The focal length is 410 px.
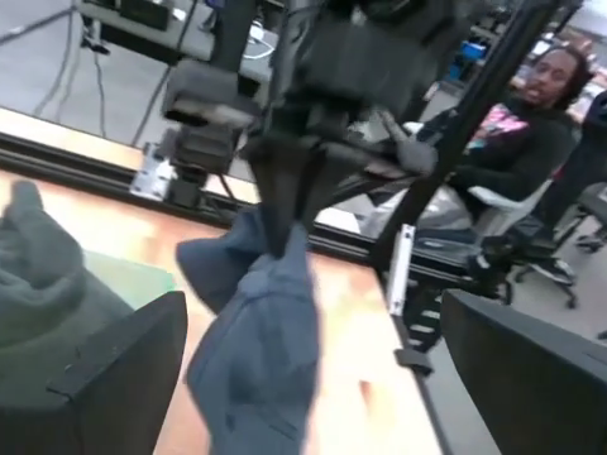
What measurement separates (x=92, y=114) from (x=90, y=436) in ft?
9.907

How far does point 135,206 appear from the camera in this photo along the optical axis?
2.068ft

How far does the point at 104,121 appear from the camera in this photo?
261.0 centimetres

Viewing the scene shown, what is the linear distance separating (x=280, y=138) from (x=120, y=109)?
3.004 metres

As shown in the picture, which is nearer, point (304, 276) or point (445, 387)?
point (304, 276)

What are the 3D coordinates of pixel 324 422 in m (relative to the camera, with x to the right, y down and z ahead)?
(0.023, 0.221, 0.464)

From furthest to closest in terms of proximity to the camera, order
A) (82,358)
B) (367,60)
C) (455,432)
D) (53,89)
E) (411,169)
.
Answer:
(53,89), (455,432), (411,169), (367,60), (82,358)

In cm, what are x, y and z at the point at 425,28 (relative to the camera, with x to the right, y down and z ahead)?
(6.5, -10.7, 22.5)

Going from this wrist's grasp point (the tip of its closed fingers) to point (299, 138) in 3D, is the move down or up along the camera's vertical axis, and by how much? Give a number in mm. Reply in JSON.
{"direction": "up", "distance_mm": 74}

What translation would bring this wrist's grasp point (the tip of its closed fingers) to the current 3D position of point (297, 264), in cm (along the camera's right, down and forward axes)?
(-0.5, 0.3, 14.2)

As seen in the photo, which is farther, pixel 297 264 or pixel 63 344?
pixel 63 344

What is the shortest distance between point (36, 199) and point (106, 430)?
0.373m

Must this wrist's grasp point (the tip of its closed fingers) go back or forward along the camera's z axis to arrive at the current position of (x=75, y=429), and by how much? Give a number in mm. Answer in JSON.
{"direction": "back", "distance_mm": 54}

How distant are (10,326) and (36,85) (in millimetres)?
3018

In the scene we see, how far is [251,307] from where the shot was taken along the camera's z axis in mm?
226

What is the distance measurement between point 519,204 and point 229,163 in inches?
60.86

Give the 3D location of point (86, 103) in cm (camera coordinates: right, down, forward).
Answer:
(-149.7, -86.0, 271.1)

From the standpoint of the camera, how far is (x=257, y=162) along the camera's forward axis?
26.3cm

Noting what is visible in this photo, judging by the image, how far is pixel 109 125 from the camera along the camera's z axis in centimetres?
260.1

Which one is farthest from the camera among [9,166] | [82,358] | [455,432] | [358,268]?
[455,432]

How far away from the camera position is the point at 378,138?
0.282m

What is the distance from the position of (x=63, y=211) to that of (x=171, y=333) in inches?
21.98

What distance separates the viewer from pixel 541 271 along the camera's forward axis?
3397 millimetres

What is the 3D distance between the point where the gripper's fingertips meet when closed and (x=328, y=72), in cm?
15.7

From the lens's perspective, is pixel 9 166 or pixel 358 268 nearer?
pixel 9 166

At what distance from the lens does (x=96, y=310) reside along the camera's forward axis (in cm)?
35.3

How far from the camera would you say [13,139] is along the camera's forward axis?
60.9 centimetres
